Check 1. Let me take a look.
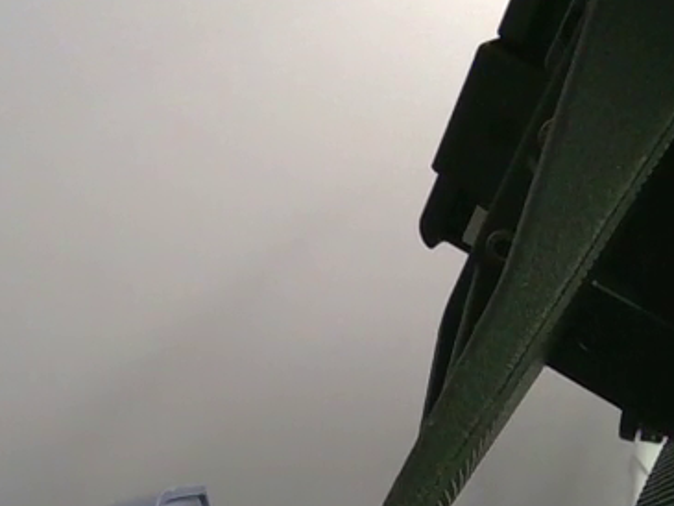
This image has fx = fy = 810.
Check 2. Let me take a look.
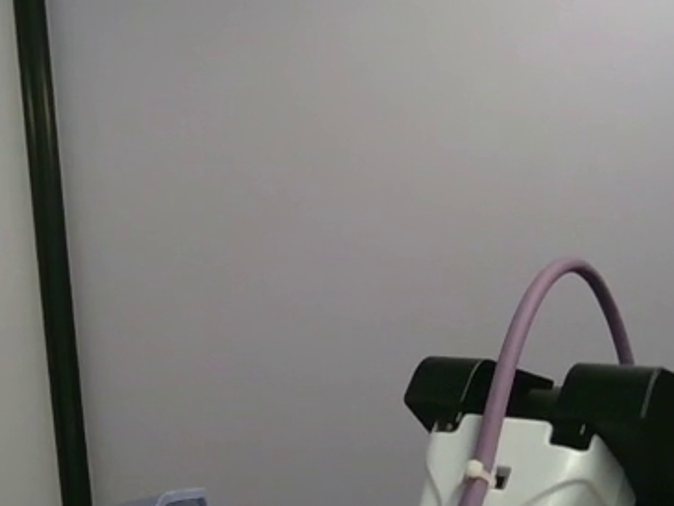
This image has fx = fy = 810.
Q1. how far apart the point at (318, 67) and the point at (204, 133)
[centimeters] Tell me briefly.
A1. Roughly 16.0 cm in a straight line.

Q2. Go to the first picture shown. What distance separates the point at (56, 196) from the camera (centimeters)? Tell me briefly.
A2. Looks like 69.3 cm.

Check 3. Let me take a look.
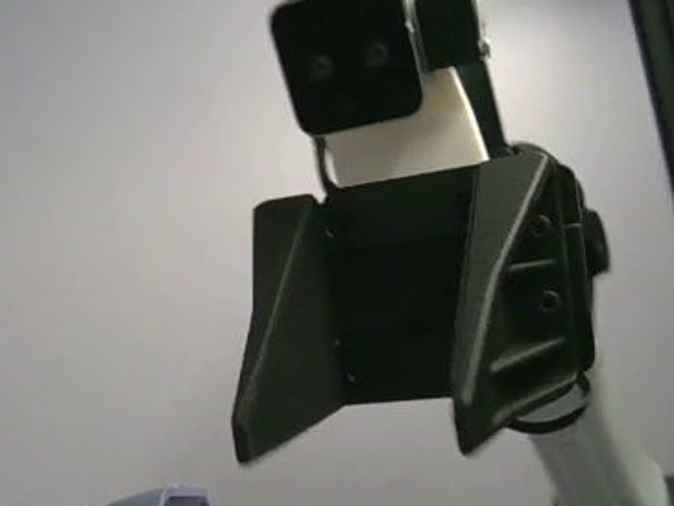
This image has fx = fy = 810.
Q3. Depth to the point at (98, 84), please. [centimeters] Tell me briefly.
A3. 74.8 cm, roughly.

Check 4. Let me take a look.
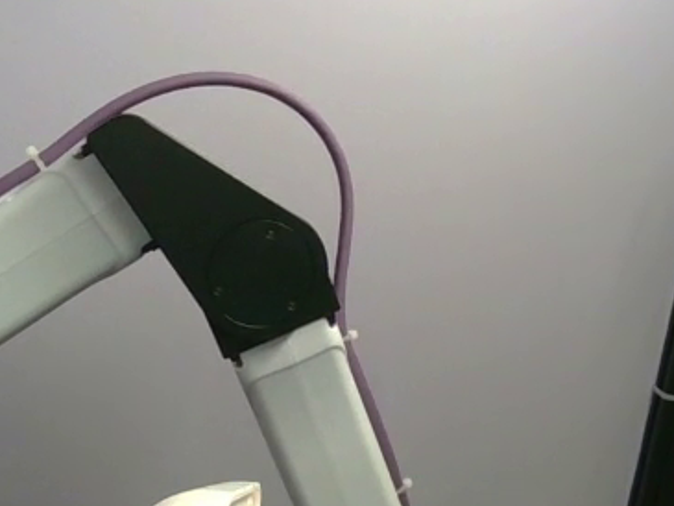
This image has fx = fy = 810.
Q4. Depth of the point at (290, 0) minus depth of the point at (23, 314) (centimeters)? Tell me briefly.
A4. The gap is 37.0 cm.

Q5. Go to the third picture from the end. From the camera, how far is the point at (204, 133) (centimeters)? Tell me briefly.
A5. Close to 96.4 cm.

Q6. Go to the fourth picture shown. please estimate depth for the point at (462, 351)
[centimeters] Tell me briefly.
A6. The point at (462, 351) sits about 77.6 cm away.

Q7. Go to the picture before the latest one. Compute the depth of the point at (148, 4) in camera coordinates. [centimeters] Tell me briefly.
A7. 76.9 cm.

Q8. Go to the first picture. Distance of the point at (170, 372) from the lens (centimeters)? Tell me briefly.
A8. I'd estimate 68.7 cm.

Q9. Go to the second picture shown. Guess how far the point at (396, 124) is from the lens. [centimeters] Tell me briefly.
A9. That's 87.7 cm.

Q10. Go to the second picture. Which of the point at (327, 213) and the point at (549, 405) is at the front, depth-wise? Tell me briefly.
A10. The point at (549, 405) sits closer.

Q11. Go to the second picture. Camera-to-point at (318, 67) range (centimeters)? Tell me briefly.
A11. About 90.9 cm.

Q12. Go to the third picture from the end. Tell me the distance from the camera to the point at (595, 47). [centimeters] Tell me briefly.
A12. Somewhere near 80.2 cm.

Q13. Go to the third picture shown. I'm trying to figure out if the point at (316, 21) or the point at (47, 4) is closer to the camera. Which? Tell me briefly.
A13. It's the point at (316, 21).

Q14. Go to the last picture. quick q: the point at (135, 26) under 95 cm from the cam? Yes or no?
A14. yes

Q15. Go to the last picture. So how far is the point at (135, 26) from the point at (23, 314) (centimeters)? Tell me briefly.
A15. I get 43.7 cm.

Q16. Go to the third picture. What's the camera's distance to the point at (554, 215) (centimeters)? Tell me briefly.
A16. Around 23.9 cm.

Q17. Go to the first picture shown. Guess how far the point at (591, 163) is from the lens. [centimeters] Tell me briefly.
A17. Somewhere near 11.3 cm.

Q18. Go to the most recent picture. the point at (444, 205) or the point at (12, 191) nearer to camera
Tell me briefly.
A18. the point at (12, 191)

